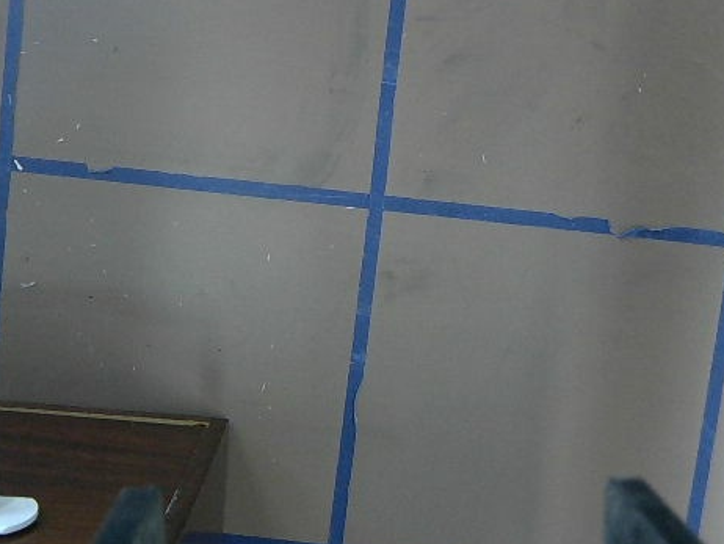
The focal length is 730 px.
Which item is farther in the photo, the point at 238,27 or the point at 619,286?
the point at 619,286

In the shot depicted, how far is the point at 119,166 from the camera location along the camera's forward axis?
1.517 ft

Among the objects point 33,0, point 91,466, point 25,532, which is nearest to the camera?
point 25,532

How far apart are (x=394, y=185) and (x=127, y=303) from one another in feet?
0.627

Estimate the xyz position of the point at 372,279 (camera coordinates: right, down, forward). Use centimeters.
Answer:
(0.7, 0.5, 47.9)

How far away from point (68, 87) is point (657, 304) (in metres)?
0.409

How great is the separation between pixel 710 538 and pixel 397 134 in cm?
34.5

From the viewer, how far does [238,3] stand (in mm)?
453

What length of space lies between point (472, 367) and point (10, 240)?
31.5 cm

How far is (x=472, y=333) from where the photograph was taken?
48.7cm

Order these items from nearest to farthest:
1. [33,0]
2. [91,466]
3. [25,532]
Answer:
[25,532] < [91,466] < [33,0]

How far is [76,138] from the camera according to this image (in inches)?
18.06

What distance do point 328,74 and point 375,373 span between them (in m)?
0.198

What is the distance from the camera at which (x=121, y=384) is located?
48.1 centimetres

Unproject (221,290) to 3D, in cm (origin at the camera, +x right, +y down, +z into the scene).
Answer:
(-9.2, 1.2, 47.6)

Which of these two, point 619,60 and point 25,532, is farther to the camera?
point 619,60

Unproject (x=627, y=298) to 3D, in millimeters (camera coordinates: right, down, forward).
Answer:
(174, 17, 488)

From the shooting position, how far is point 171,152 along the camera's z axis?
0.463 m

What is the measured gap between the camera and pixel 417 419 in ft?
1.616

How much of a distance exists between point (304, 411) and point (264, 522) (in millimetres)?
82

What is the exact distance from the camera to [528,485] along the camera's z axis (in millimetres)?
502

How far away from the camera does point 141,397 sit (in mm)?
482

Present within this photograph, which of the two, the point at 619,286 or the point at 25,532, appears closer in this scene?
the point at 25,532
